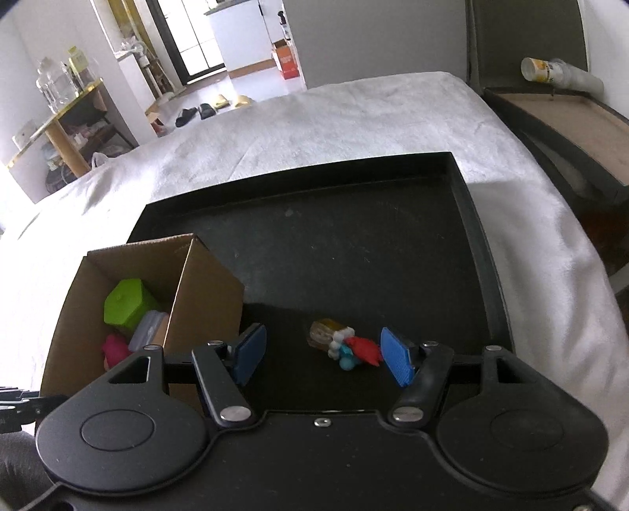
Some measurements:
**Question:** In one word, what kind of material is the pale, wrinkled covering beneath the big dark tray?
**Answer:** Fabric

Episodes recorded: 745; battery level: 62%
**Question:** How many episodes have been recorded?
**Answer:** 745 episodes

**Question:** Which is closer: the spot at pixel (x=343, y=158), the spot at pixel (x=327, y=314)?
**Answer:** the spot at pixel (x=327, y=314)

**Question:** Is the black tray at (x=478, y=252) less than 500mm from the camera? Return a boolean.
**Answer:** true

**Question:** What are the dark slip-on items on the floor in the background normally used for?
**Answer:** Wearing on the feet

**Question:** From the camera's point of view, which is nearer: the spot at pixel (x=95, y=256) or the spot at pixel (x=90, y=188)?
**Answer:** the spot at pixel (x=95, y=256)

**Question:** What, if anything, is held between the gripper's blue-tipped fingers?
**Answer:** Nothing, it's open

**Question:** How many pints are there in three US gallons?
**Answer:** There are 24 pints in three US gallons.

